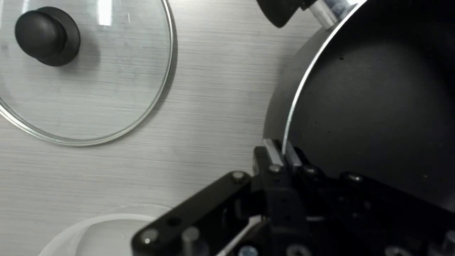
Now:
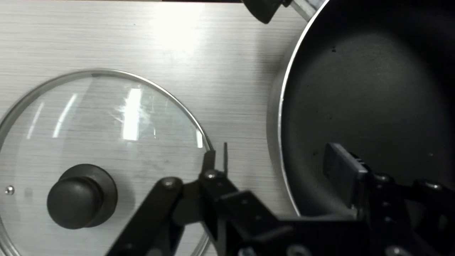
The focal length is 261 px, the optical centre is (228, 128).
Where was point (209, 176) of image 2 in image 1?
on the gripper
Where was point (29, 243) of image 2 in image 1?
[11, 93]
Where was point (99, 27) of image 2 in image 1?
out of view
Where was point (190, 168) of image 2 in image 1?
[148, 22]
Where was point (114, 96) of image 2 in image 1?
out of view
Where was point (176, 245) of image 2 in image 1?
on the gripper
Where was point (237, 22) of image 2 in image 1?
out of view
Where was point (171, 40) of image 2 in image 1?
out of view
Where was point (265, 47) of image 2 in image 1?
out of view
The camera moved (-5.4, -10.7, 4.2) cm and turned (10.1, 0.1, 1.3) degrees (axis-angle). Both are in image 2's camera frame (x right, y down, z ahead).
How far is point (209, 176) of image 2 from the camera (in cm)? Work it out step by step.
In image 1: it moves with the camera, so can't triangulate
Depth ≈ 12.2 cm
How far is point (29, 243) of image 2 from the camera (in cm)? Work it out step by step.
In image 1: (11, 93)
Lens distortion: small
With the camera's turn undone = (11, 93) rotated by (-10.1, -0.1, -1.3) degrees = (11, 144)
Disparity in y = 144 - 243 = -99 px
Pixels from centre = 144 - 128 = 16 px
Depth = (focal length * move down - pixels from centre * move ahead) / disparity = (261 * (-10.7) - 16 * 4.2) / (-99) = (-2792.7 - 67.2) / (-99) = -2859.9 / (-99) = 28.9 cm
